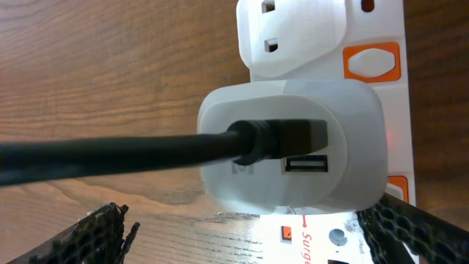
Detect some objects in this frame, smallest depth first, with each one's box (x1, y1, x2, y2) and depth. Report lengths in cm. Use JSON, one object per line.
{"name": "black USB cable", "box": [0, 120, 328, 186], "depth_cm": 4.1}
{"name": "white USB charger plug", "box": [198, 80, 388, 214], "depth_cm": 7.0}
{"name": "white power strip", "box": [237, 0, 416, 263], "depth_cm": 10.5}

